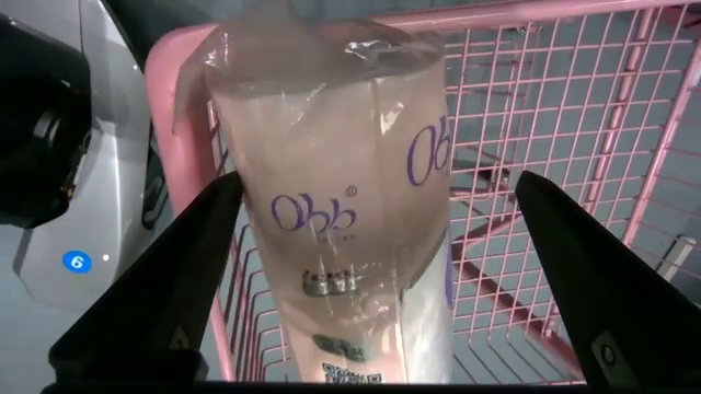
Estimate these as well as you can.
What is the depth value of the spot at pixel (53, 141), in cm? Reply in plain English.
Seen from the camera, the spot at pixel (53, 141) lies at a depth of 56.5 cm.
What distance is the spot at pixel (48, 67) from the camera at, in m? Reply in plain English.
The depth of the spot at pixel (48, 67) is 0.552 m.
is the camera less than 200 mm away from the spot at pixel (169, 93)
yep
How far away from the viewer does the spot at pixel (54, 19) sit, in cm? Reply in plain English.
In camera coordinates, the spot at pixel (54, 19) has a depth of 53.6 cm.
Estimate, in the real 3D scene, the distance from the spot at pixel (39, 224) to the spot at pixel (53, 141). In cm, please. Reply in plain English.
The vector from the spot at pixel (39, 224) to the spot at pixel (53, 141) has a length of 16.4 cm.
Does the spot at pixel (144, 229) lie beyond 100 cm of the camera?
nope
